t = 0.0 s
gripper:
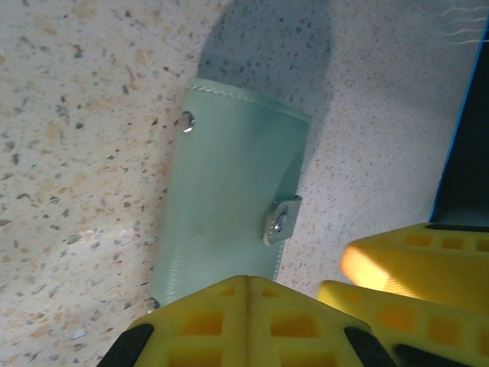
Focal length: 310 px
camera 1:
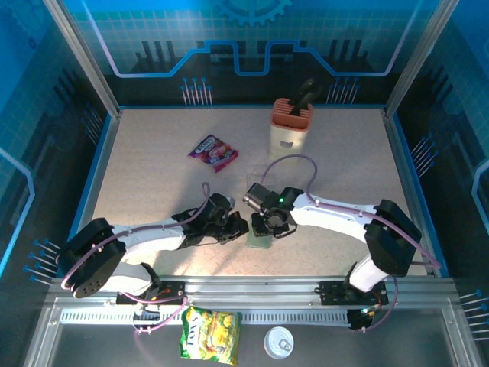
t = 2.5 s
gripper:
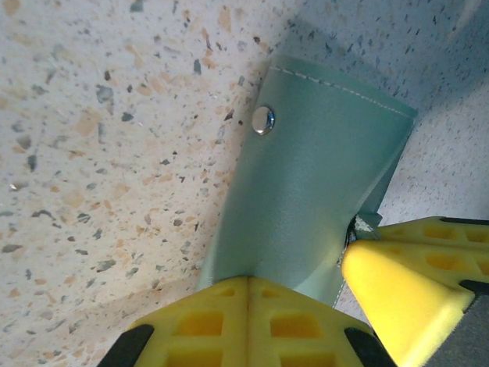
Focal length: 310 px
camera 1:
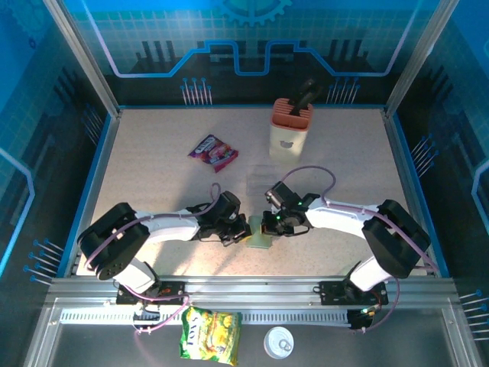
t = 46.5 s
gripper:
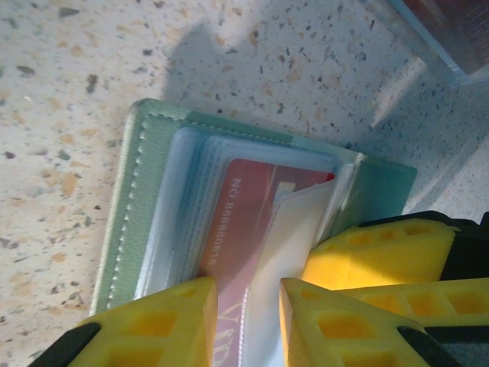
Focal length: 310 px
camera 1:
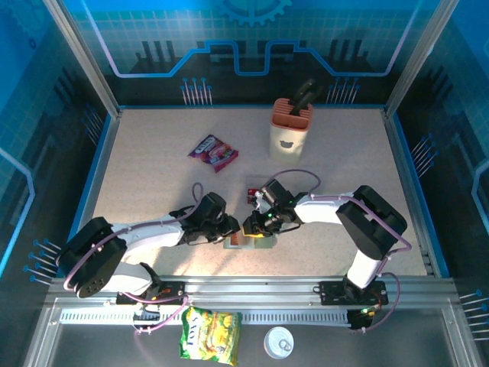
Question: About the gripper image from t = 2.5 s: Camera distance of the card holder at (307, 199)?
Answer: 3.4 in.

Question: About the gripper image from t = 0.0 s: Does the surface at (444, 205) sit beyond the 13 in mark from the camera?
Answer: Yes.

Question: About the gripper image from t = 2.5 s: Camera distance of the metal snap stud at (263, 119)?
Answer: 3.0 in.

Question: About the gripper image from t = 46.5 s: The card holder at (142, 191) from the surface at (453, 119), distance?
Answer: 7.8 in.

